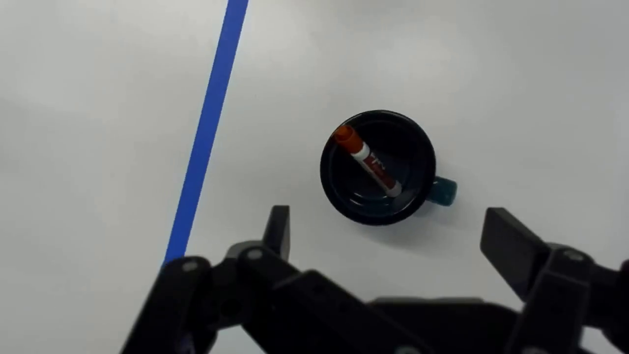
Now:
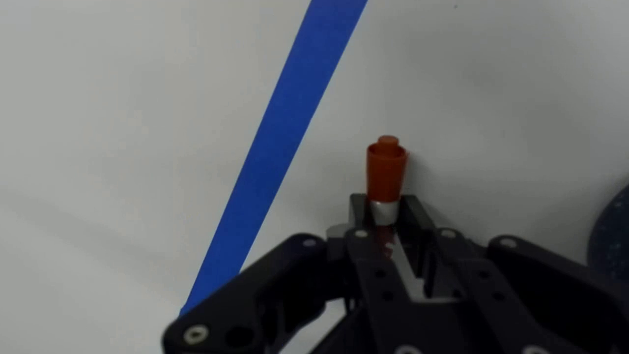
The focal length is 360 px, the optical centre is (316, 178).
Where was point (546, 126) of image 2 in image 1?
[302, 130]
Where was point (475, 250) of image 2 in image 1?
on the gripper
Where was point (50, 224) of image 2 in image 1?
[93, 236]
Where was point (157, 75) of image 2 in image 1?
[148, 145]
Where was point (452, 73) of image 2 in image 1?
[264, 119]
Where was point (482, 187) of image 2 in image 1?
[288, 160]
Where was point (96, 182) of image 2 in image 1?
[119, 204]
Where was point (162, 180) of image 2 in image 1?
[153, 194]
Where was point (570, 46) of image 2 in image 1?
[299, 102]
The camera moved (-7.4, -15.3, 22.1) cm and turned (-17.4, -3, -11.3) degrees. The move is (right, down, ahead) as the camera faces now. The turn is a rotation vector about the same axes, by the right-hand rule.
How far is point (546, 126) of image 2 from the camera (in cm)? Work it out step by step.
Match in image 1: (302, 130)
Lens distortion: small
Corrected for the turn = (302, 130) rotated by (17.4, 3, 11.3) degrees = (343, 11)
Shift in x = 343 - 546 = -203 px
Pixels from centre = 343 - 316 = 27 px
Depth = (focal length * move right - pixels from centre * move ahead) / shift = (360 * (-7.4) - 27 * 22.1) / (-203) = (-2664 - 596.7) / (-203) = -3260.7 / (-203) = 16.1 cm
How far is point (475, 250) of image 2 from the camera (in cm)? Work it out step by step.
Match in image 1: it moves with the camera, so can't triangulate
Depth by eye ≈ 12.2 cm
